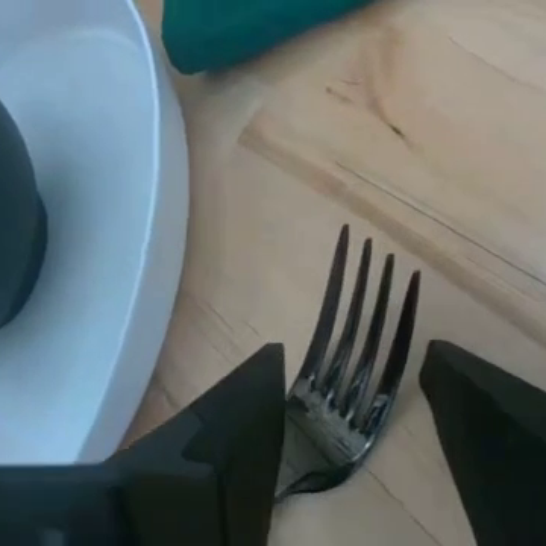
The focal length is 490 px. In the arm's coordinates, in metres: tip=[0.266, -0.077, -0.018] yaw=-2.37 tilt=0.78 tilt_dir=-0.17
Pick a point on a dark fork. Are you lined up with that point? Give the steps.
Dark fork: at (335, 419)
Spot straight below the gripper: (364, 359)
Offset right in the image ≈ -0.008 m
Offset up in the image ≈ -0.014 m
Image right, in the arm's axes = (cos(yaw), sin(yaw)) = (cos(-2.37), sin(-2.37)) = (-0.717, -0.697)
Image up, in the arm's axes = (-sin(yaw), cos(yaw)) = (0.697, -0.717)
Move = offset right · image right + offset up · image up = -0.008 · (-0.717, -0.697) + (-0.014) · (0.697, -0.717) = (-0.004, 0.016) m
New position = tip + move = (0.266, -0.077) + (-0.004, 0.016) = (0.262, -0.061) m
Length of the move = √((-0.004)² + 0.016²) = 0.016 m
Lined up (within 0.02 m)? 0.016 < 0.02, so yes
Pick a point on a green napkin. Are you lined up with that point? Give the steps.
Green napkin: at (217, 31)
Spot straight below the gripper: (364, 359)
Offset right in the image ≈ -0.042 m
Offset up in the image ≈ 0.100 m
Image right, in the arm's axes = (cos(yaw), sin(yaw)) = (cos(-2.37), sin(-2.37)) = (-0.717, -0.697)
Image up, in the arm's axes = (-sin(yaw), cos(yaw)) = (0.697, -0.717)
Move = offset right · image right + offset up · image up = -0.042 · (-0.717, -0.697) + 0.100 · (0.697, -0.717) = (0.100, -0.042) m
New position = tip + move = (0.266, -0.077) + (0.100, -0.042) = (0.366, -0.119) m
Length of the move = √(0.100² + (-0.042)²) = 0.108 m
Lined up (within 0.02 m)? 0.108 ≥ 0.02, so no
